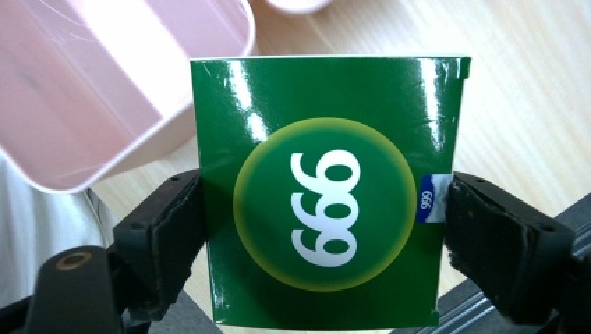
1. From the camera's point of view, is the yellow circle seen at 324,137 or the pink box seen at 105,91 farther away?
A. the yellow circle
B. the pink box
B. the pink box
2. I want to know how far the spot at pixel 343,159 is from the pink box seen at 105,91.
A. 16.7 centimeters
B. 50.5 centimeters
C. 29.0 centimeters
C. 29.0 centimeters
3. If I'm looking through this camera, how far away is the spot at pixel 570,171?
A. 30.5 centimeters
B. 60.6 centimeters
A. 30.5 centimeters
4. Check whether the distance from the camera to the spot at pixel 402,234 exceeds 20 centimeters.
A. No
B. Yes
A. No
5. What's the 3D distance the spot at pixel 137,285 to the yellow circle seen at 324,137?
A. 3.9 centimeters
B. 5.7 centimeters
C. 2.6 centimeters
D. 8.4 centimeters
B. 5.7 centimeters
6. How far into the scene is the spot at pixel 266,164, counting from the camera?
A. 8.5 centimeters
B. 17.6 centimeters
A. 8.5 centimeters
